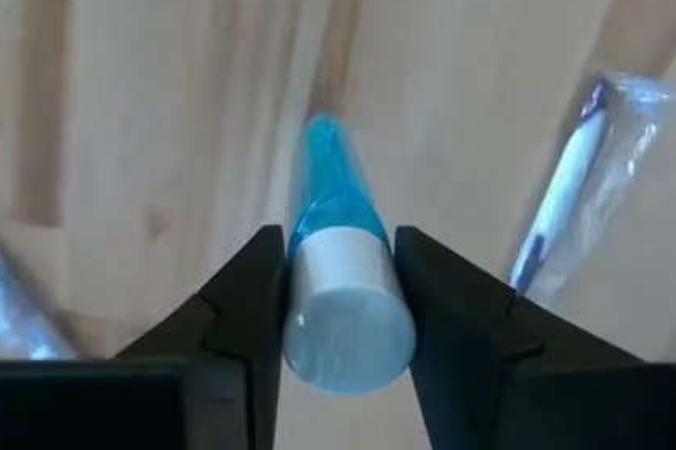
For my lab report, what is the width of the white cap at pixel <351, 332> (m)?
0.02 metres.
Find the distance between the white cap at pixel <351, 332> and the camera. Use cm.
8 centimetres.
